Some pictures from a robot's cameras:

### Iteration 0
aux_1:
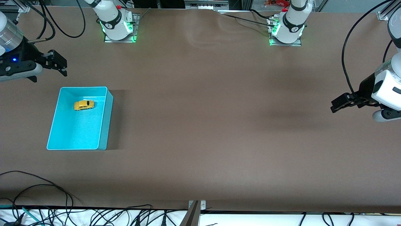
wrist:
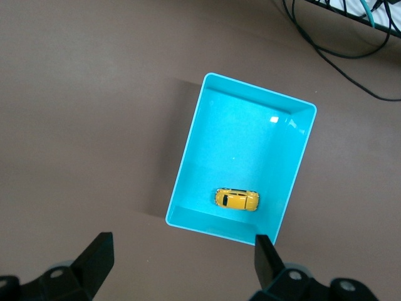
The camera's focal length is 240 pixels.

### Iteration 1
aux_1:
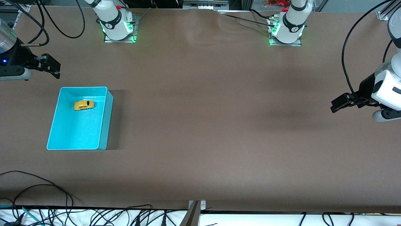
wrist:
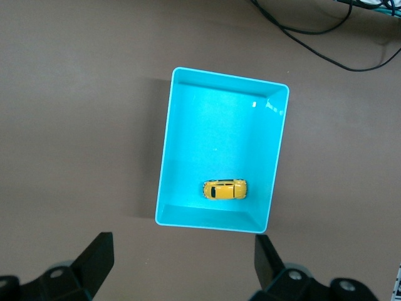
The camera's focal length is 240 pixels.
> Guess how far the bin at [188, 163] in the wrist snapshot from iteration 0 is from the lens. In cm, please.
That's 58.7 centimetres.
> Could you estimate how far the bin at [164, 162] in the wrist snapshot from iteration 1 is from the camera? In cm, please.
The depth is 48.0 centimetres.
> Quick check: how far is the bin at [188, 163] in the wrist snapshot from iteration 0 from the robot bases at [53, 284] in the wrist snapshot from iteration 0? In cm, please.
48.9 centimetres or so.
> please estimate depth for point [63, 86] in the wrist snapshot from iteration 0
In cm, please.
The camera is 55.3 centimetres from point [63, 86] in the wrist snapshot from iteration 0.
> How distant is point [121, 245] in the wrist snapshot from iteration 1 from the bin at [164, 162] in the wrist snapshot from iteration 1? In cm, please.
Roughly 26.9 centimetres in a straight line.
